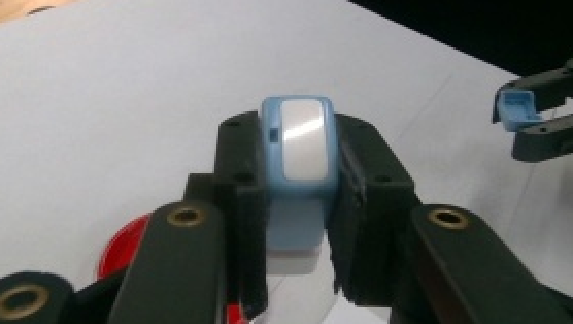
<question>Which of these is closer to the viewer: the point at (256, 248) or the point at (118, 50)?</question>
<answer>The point at (256, 248).</answer>
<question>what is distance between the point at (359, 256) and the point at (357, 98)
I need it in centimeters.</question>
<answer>Around 29.8 centimetres.</answer>
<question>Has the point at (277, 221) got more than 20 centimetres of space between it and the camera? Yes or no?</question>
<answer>No.</answer>
